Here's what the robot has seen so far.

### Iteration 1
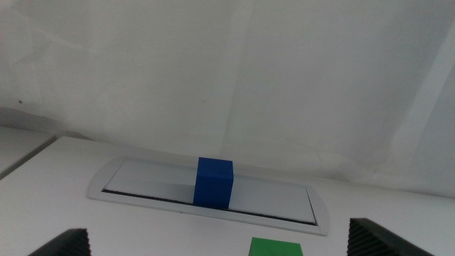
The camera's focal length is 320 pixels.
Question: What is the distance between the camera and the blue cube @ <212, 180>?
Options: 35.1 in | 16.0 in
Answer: 16.0 in


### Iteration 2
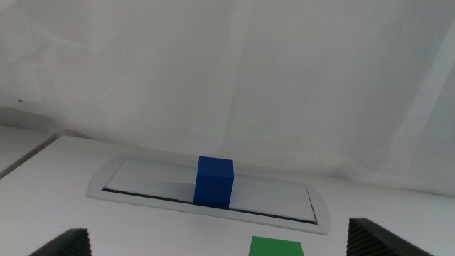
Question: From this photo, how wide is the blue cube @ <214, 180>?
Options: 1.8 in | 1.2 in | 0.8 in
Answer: 1.8 in

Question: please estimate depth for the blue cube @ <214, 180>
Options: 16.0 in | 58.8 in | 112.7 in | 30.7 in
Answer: 16.0 in

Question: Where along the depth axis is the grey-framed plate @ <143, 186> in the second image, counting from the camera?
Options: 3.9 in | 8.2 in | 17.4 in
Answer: 17.4 in

